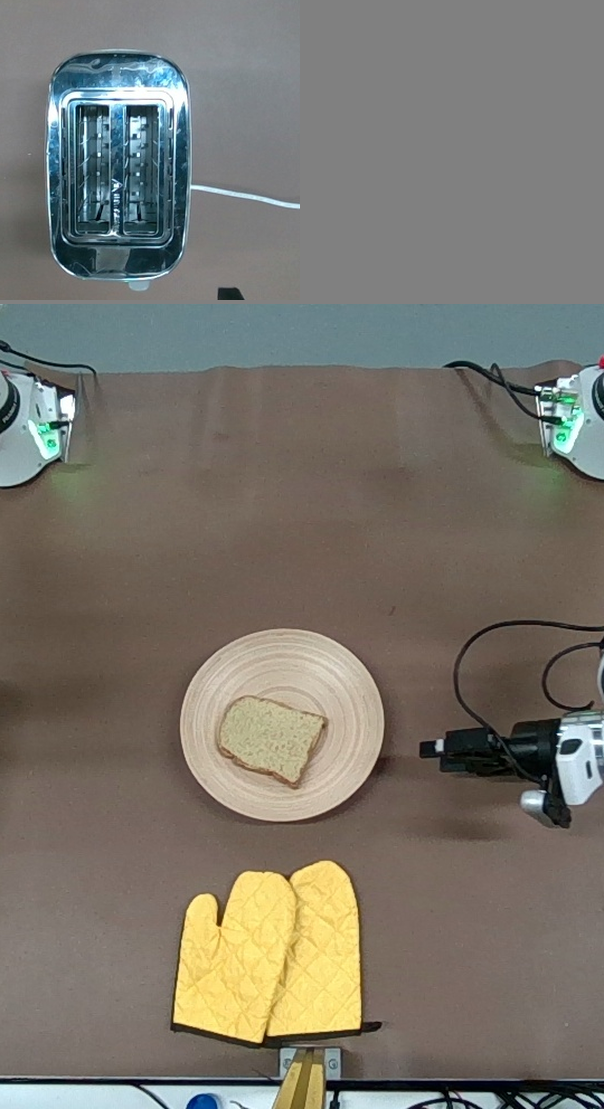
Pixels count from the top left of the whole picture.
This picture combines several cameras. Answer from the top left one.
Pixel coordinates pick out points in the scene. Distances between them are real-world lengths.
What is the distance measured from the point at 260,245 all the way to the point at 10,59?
473 mm

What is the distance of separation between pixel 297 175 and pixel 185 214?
26.3 cm

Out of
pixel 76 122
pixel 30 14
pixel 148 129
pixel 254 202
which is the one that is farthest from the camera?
pixel 254 202

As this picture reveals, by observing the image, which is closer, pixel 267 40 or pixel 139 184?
pixel 139 184

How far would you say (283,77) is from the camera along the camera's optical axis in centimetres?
61.7

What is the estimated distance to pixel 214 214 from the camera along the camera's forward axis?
0.630 meters

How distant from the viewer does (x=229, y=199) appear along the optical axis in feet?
2.064

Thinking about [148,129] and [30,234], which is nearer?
[148,129]

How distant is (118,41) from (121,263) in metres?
0.326

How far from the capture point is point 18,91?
600 mm

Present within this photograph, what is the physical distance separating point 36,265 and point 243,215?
33.0cm

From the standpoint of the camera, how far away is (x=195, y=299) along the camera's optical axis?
25.24 inches

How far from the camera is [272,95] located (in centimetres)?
61.9

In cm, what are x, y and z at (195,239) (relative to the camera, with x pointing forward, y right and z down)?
(63.2, 6.9, 13.7)

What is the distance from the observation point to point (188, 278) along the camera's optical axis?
637mm

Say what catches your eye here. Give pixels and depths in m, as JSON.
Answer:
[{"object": "toaster", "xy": [117, 162], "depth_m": 0.434}]

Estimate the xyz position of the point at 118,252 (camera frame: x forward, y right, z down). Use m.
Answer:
(0.441, -0.035, 0.112)

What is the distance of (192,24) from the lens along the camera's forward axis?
1.983 feet
